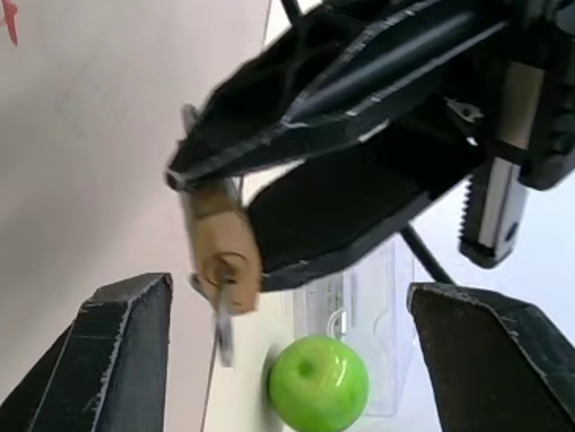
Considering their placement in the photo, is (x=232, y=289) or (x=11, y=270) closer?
(x=232, y=289)

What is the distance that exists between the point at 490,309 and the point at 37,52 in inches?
6.79

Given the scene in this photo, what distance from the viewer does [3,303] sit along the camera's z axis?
0.587 feet

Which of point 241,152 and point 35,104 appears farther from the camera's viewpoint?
point 35,104

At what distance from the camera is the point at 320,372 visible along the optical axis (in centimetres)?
39.7

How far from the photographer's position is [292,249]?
0.431 ft

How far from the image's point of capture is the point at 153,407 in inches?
3.47

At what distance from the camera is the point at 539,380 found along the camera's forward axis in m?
0.069

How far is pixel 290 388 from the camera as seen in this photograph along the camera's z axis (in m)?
0.397

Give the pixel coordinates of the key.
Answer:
(226, 328)

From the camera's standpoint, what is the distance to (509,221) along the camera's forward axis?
0.167 metres

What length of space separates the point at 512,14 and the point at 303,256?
6.1 centimetres

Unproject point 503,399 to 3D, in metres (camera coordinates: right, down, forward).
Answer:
(0.026, 0.022, 0.076)

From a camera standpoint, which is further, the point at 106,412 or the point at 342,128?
the point at 342,128

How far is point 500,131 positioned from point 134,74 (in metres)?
0.168

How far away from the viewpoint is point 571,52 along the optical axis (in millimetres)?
117

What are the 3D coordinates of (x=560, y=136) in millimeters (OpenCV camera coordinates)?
(55, -16, 129)

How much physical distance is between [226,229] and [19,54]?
128 mm
